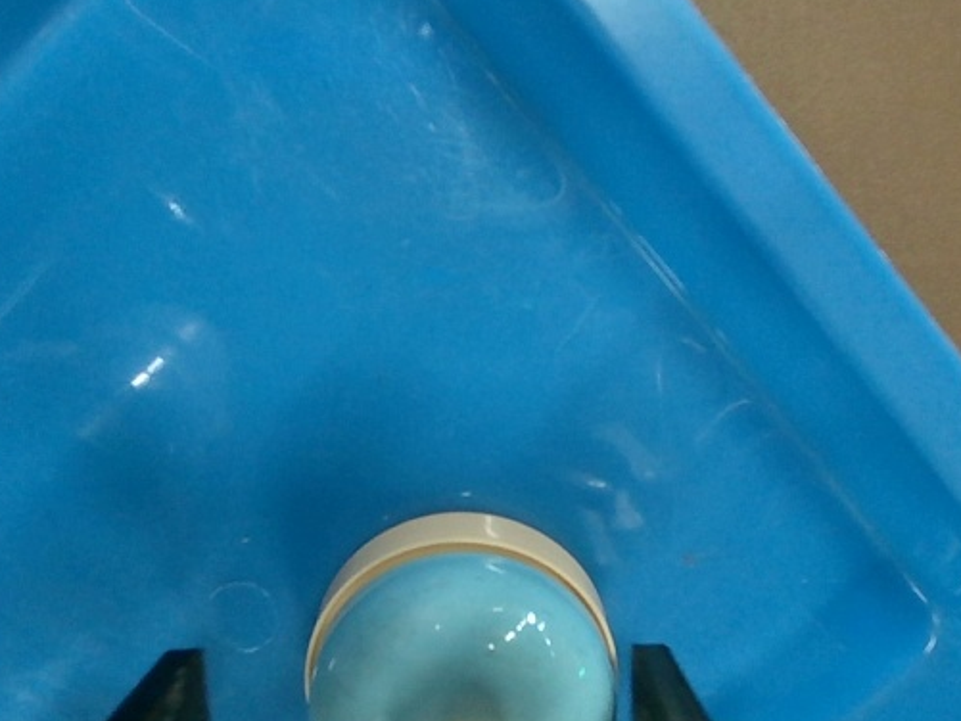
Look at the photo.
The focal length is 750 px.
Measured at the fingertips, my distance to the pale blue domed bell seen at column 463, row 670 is 3.9 centimetres.
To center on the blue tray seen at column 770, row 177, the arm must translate right.
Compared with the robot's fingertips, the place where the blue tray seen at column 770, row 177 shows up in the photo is higher.
